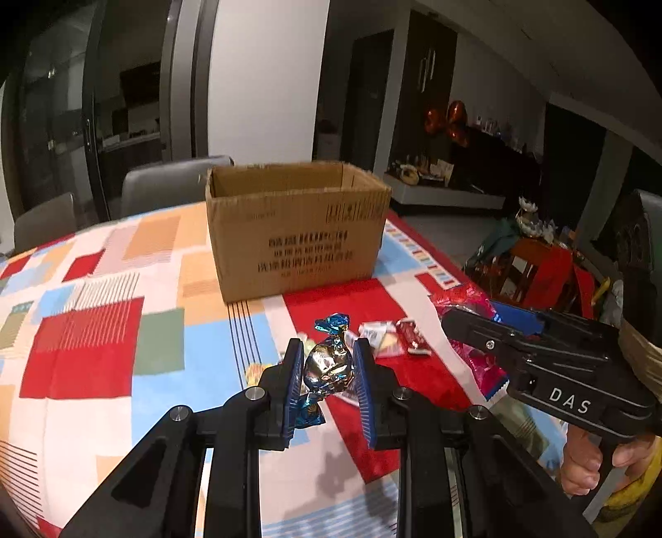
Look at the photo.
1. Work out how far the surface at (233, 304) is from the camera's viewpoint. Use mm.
335
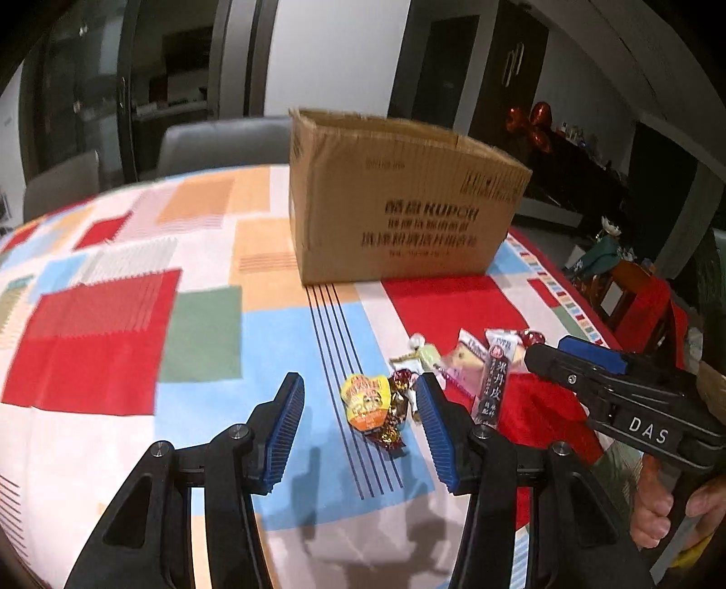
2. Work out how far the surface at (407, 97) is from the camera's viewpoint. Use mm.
2745
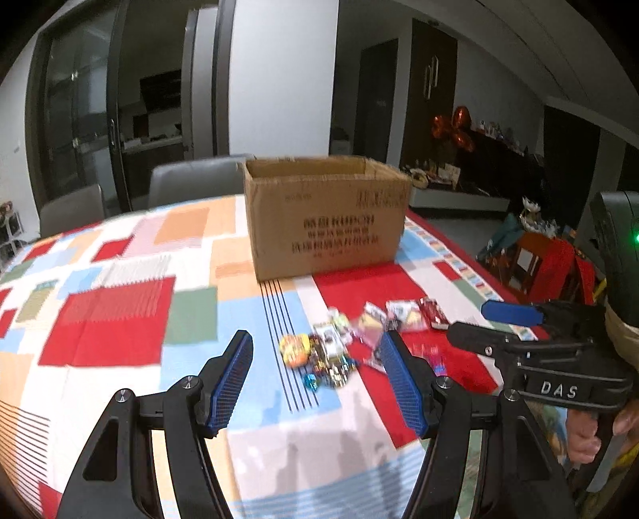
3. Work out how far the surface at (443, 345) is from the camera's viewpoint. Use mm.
271
